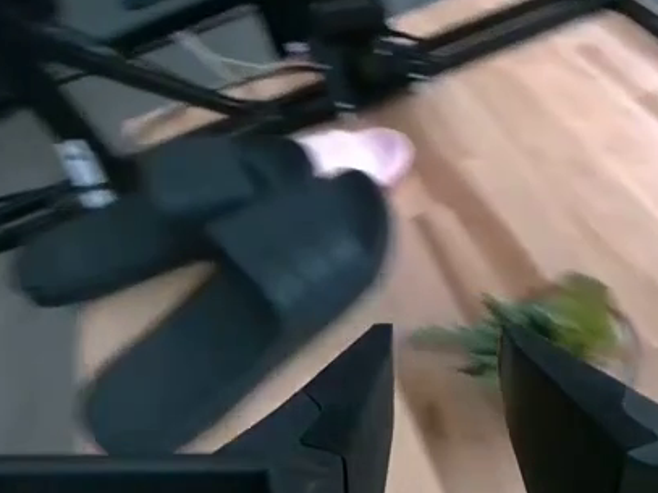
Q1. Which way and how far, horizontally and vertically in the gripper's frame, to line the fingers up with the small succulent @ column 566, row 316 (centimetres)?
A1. right by 11.3 cm / down by 12.8 cm

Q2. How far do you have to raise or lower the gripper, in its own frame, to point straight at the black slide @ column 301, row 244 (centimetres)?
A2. down by 5.9 cm

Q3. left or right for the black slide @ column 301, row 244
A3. left

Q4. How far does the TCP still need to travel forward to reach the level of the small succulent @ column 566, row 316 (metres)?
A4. 0.261 m

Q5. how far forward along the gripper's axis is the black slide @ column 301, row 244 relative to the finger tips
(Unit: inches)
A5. 8.9 in

